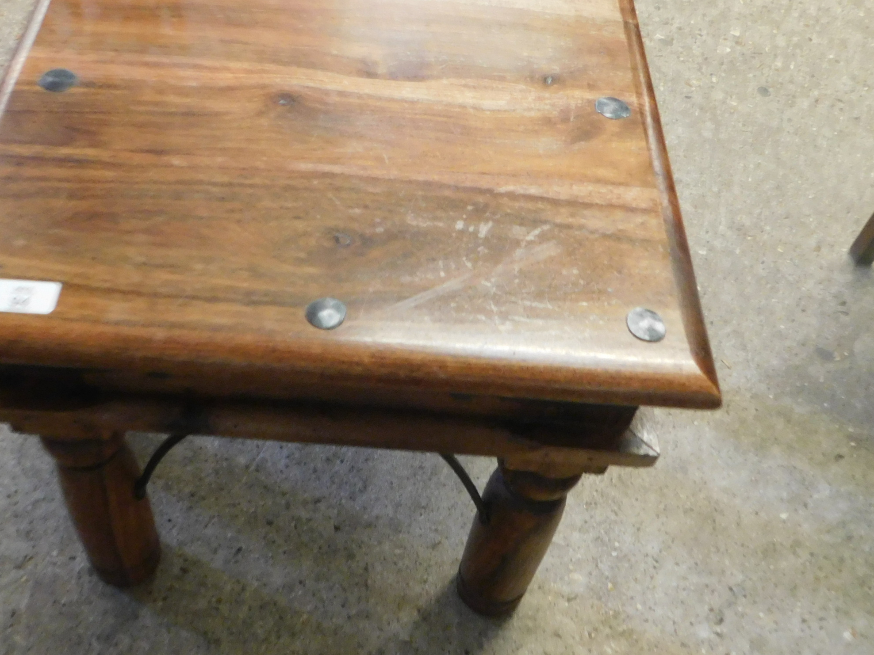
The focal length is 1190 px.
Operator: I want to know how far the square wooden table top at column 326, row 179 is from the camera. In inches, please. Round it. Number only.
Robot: 28
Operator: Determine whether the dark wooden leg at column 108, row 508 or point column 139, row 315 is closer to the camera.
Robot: point column 139, row 315
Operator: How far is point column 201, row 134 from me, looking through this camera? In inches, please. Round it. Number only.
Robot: 29
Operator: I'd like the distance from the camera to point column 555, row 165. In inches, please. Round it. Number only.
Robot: 29
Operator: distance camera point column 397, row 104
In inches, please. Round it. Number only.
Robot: 30
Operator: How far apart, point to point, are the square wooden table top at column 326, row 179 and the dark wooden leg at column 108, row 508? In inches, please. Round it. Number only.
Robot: 11
